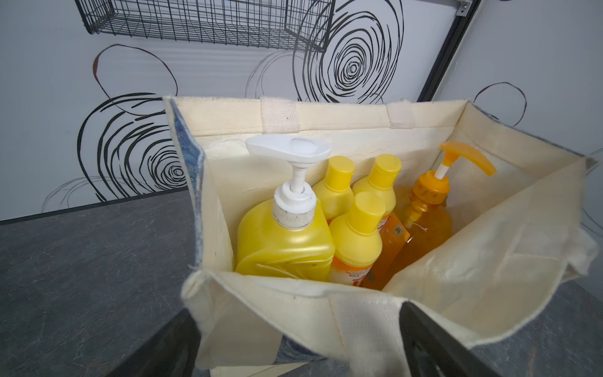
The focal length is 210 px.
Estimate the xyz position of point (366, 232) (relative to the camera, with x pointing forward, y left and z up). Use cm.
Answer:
(18.5, -5.8, -3.4)

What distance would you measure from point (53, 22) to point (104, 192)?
0.947ft

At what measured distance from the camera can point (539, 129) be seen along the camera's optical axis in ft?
1.617

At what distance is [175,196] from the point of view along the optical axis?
47.6 centimetres

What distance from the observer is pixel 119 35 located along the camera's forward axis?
1.127ft

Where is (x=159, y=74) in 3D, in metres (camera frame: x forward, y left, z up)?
(0.395, 0.263, 0.203)

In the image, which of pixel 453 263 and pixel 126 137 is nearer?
pixel 453 263

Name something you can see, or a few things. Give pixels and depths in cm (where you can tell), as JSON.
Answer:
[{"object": "clear orange pump bottle", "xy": [423, 209]}, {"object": "cream shopping bag", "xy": [343, 121], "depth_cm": 24.3}]

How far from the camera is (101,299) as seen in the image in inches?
12.42

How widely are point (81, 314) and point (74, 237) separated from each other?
0.152 metres

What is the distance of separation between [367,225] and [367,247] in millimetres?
22

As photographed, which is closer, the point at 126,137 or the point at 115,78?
the point at 115,78

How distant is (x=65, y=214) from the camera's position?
41.0 cm

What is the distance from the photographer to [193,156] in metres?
0.116

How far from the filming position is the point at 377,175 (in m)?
0.233

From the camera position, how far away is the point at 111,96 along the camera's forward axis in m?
0.384

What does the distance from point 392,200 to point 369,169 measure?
1.83 inches

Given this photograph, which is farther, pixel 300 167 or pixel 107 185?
pixel 107 185
